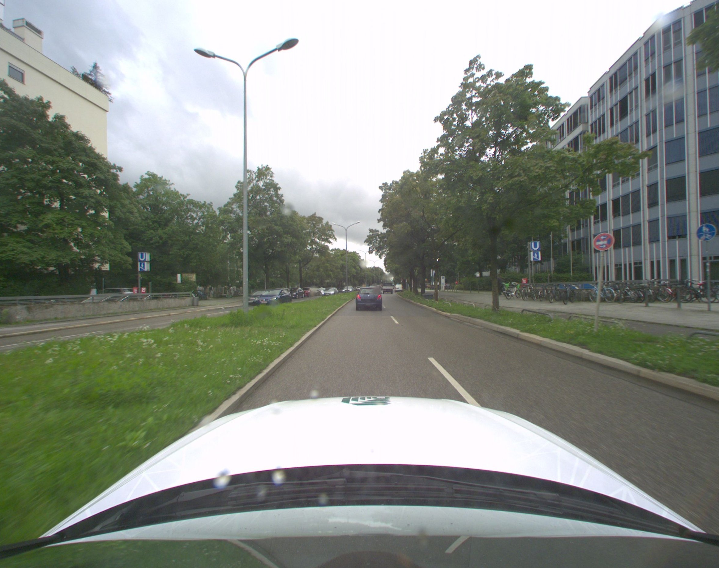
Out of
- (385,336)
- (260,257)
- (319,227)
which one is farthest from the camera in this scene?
(319,227)

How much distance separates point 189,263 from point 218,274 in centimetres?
2011

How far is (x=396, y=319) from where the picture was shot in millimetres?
14375

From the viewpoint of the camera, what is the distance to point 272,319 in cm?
1071

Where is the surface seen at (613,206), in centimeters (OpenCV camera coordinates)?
(2614, -785, 3017)

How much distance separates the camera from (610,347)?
5.91 meters

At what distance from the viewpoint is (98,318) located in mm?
16207

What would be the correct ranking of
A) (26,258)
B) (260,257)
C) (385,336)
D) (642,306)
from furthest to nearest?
(260,257), (26,258), (642,306), (385,336)

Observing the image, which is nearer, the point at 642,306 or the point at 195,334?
the point at 195,334

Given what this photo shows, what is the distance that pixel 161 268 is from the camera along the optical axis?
39.6m

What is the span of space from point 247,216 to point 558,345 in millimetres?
10560

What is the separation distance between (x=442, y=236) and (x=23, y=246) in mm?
28589

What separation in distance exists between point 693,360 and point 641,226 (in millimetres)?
30704

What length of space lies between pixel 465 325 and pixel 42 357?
12.2m

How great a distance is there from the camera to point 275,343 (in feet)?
23.1

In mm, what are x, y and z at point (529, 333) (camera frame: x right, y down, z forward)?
(4823, 1379, 8312)

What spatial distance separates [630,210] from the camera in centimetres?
2804

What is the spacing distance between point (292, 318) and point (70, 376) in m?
7.68

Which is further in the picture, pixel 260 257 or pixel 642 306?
pixel 260 257

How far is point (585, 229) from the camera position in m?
34.8

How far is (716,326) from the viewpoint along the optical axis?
25.1 ft

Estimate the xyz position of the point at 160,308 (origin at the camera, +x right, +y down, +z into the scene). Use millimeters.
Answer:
(-14330, 1769, 21364)

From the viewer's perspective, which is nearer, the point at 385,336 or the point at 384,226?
the point at 385,336
